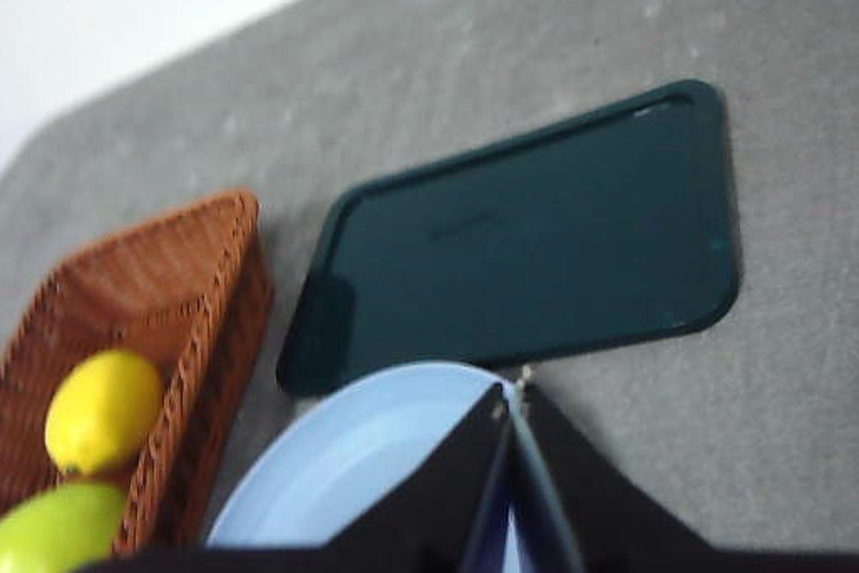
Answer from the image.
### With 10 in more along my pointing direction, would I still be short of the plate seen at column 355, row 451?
no

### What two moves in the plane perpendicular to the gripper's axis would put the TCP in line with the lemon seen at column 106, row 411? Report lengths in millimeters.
left: 222 mm / down: 158 mm

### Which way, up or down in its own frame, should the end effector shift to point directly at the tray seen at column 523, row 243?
down

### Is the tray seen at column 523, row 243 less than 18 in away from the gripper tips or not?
yes

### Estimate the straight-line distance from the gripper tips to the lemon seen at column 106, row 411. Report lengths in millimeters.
around 372 mm

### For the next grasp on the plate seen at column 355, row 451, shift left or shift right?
left

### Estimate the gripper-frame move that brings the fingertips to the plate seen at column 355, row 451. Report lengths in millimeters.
left: 78 mm / down: 155 mm / forward: 211 mm

